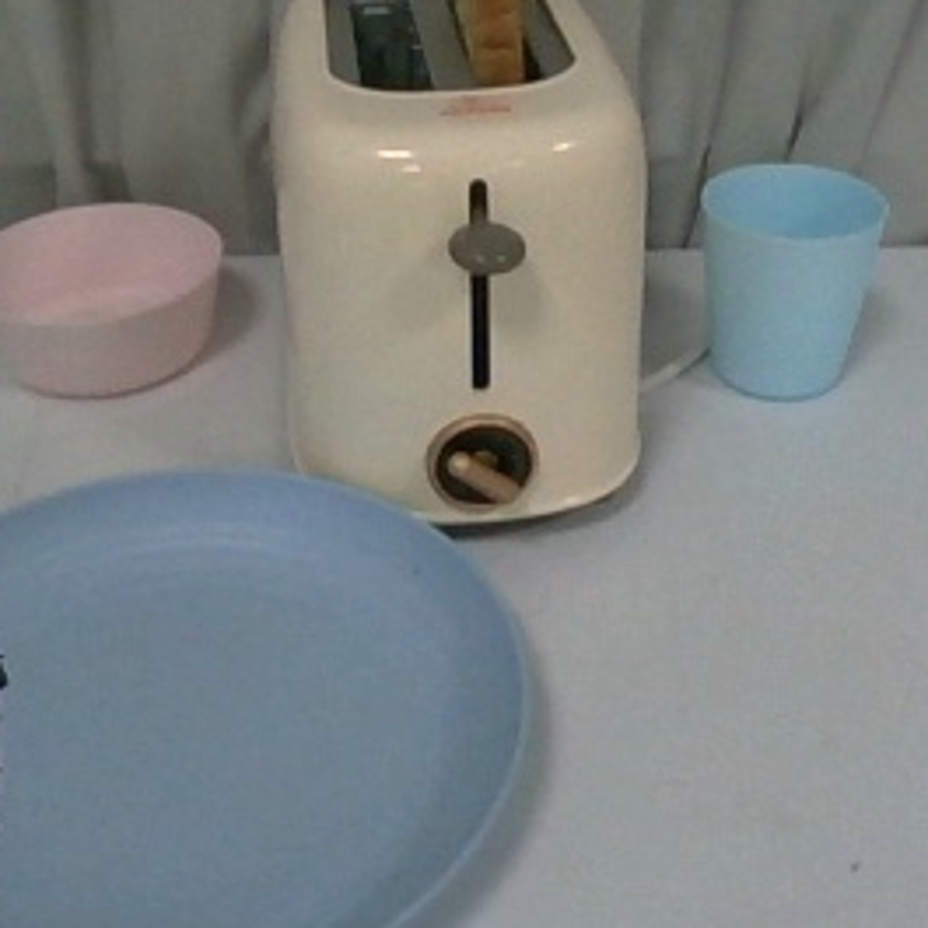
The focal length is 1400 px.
1. how long is the toaster at column 456, row 215 actually, not in the image
Tell me briefly.
Roughly 19.5 cm at its longest.
2. How long is the pale blue cup at column 786, row 309 physically? Tell me briefly.
Roughly 10.2 cm.
3. Any idea how wide the pale blue cup at column 786, row 309 is? Tell me briefly.
6.5 cm
4. What's the range from the camera to the toaster at column 456, row 215? Tell me briefly.
Around 45.2 cm.
5. Check whether the width of the toaster at column 456, row 215 is under 8 cm.
No
6. At what distance from the camera does the pale blue cup at column 786, row 309 appear? Tell me briefly.
Roughly 57.3 cm from the viewpoint.
7. For the log: distance between the toaster at column 456, row 215 and the pale blue cup at column 786, row 309? Tell me briefly.
18.7 cm
